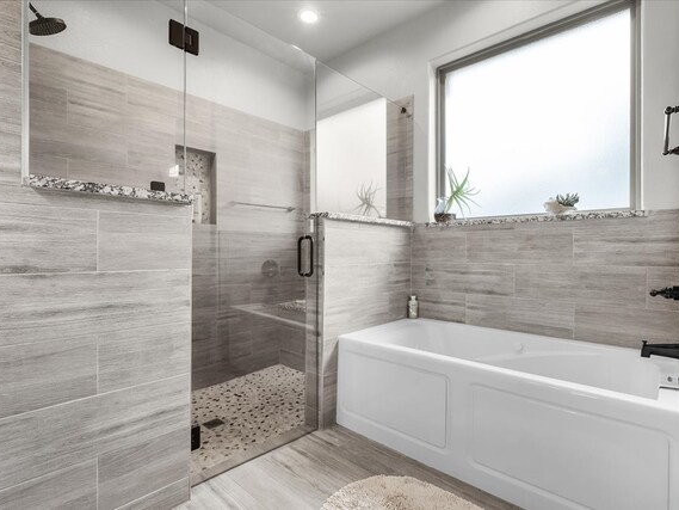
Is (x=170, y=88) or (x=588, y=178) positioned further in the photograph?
(x=588, y=178)

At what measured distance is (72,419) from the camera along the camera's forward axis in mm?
1233

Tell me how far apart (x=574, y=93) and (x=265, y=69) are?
1.90 m

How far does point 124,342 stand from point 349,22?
9.20 feet

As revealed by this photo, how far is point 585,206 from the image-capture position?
7.24 feet

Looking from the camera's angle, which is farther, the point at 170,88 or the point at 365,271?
the point at 365,271

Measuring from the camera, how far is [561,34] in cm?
233

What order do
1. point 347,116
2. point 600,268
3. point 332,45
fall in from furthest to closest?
point 332,45
point 347,116
point 600,268

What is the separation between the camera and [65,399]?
1.22m

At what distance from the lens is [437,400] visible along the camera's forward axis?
5.69ft

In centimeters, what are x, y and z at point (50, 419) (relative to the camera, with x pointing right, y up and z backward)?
(-92, -53, -119)

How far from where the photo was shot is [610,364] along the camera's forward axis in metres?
1.87

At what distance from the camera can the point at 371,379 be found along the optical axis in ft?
6.66

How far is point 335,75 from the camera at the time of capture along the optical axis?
8.19 feet

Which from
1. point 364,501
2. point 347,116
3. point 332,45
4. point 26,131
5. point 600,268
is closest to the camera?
point 26,131

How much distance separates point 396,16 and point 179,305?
2677 mm

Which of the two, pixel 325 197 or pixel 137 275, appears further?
pixel 325 197

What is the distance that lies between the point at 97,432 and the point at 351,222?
1.60m

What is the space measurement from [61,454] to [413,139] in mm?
2690

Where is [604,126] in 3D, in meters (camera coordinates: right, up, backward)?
(1.58, 0.77, -2.14)

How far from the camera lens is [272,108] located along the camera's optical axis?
2045 mm

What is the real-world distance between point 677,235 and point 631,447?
1149mm

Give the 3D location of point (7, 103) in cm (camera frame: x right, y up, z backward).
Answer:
(-99, 45, -112)
